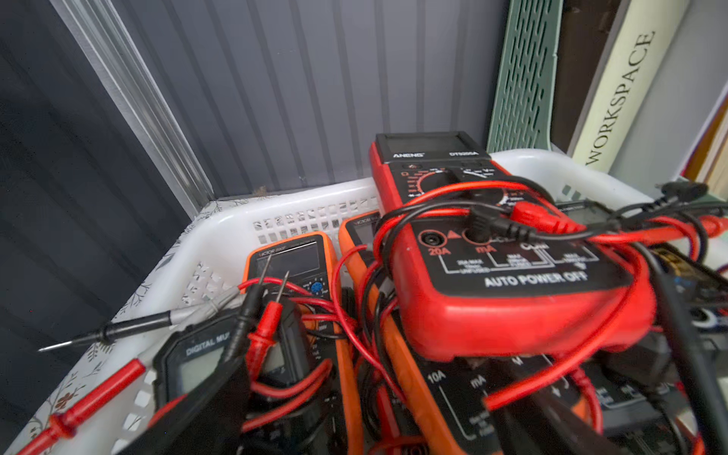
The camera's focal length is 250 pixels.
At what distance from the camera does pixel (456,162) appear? 15.7cm
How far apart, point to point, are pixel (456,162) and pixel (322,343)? 13.4cm
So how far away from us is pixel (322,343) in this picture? 15.8cm
